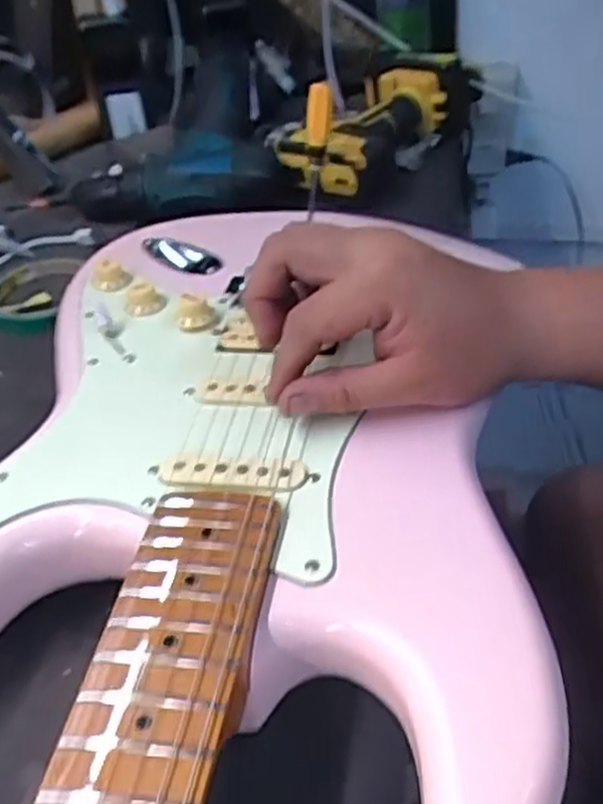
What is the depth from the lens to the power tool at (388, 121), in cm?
70.6
